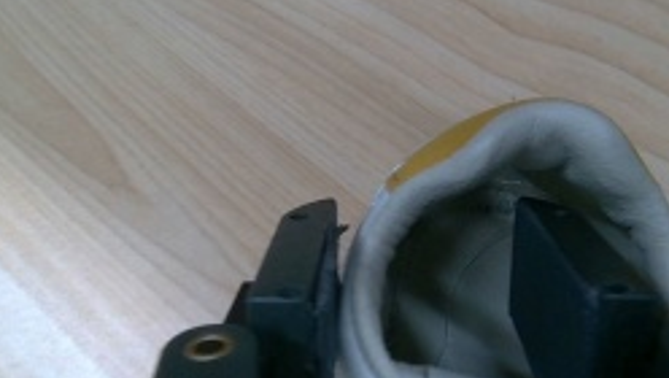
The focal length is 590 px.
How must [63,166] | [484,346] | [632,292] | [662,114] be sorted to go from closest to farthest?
[632,292] < [484,346] < [662,114] < [63,166]

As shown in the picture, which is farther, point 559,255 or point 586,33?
point 586,33

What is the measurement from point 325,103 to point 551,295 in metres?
0.11

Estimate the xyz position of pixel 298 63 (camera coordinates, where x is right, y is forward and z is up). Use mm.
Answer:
(-11, 180, 38)

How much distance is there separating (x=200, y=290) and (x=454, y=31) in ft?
0.34

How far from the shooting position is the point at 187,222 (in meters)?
0.17

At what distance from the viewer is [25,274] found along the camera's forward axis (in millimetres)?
168

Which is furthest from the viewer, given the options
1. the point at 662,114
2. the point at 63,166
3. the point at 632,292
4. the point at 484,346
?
the point at 63,166

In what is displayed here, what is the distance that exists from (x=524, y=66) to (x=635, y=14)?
37 mm

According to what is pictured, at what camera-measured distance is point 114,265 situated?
165 millimetres

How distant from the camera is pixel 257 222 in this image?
0.535ft

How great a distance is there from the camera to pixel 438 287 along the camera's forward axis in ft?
0.38

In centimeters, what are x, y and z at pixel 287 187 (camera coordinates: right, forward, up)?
(-1.3, 16.5, 0.0)

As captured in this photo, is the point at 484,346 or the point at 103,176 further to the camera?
the point at 103,176

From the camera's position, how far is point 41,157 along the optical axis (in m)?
0.18

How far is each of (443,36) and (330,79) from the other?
3.6cm

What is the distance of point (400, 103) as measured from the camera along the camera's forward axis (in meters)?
0.17

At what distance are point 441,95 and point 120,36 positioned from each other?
0.10m

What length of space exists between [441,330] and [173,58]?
122 millimetres

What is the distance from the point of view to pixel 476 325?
116 millimetres

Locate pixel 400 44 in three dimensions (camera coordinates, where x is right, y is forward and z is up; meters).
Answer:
(0.020, 0.177, 0.043)

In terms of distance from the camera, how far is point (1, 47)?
198 millimetres
